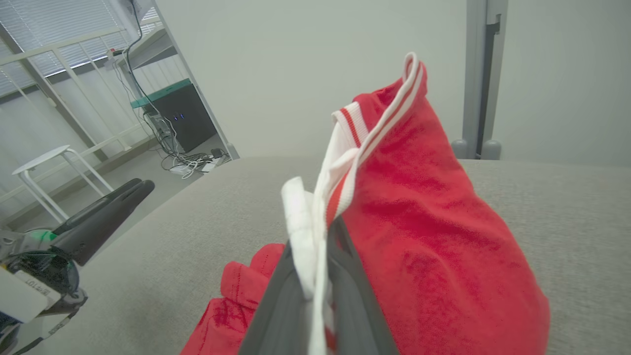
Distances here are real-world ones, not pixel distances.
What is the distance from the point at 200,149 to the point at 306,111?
146.9 cm

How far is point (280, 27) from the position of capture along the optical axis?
691 millimetres

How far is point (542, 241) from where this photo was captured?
205 millimetres

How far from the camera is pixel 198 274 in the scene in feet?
0.993

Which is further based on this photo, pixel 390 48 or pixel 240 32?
pixel 240 32

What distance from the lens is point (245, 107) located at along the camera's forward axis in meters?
0.968

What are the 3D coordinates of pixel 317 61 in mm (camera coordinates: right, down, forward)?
(9, -388, 695)

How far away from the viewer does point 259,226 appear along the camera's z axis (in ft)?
1.121

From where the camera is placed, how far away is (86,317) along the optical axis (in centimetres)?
31.1

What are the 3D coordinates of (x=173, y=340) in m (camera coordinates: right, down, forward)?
(-0.143, 0.146, 0.243)

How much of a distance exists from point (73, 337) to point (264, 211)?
0.283 metres

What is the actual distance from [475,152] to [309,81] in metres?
0.510

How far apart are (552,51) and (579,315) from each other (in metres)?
0.516

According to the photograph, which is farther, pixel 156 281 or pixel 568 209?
pixel 156 281

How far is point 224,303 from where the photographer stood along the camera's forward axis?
221mm

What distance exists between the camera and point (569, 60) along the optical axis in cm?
42.0

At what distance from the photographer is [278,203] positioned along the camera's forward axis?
0.378 m

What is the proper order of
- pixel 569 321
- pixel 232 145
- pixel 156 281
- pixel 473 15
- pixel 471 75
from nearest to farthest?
pixel 569 321
pixel 156 281
pixel 473 15
pixel 471 75
pixel 232 145

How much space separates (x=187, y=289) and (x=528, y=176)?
1.407ft

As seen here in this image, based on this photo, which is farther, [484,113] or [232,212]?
[484,113]

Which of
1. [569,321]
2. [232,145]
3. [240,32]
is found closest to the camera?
[569,321]

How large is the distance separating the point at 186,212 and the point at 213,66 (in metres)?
0.717

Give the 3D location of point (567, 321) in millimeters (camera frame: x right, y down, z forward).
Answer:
(172, 85, 155)
